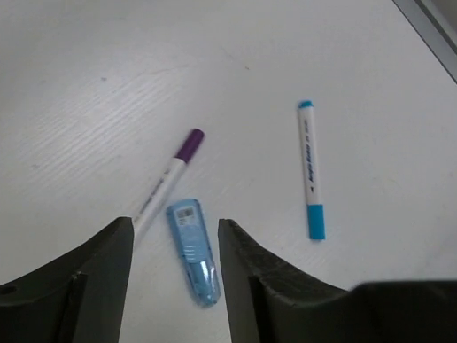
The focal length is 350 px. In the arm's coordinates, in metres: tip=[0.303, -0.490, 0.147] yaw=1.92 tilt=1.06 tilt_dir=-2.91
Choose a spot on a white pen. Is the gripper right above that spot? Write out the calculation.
White pen: pixel (315, 218)
Where the gripper would land: (147, 233)
Offset right in the picture ≈ 0.145 m
Offset up in the picture ≈ 0.012 m
Picture right, in the arm's axes = (cos(yaw), sin(yaw)) = (cos(1.92), sin(1.92)) = (-0.342, 0.940)
Picture up, in the arm's axes = (-sin(yaw), cos(yaw)) = (-0.940, -0.342)
Move = offset right × picture right + offset up × picture up = 0.145 × (-0.342, 0.940) + 0.012 × (-0.940, -0.342) = (-0.061, 0.132) m
New position = tip + move = (0.303, -0.490) + (-0.061, 0.132) = (0.242, -0.358) m
Length of the move = √((-0.061)² + 0.132²) = 0.145 m
Lined up (within 0.02 m)? 0.145 ≥ 0.02, so no
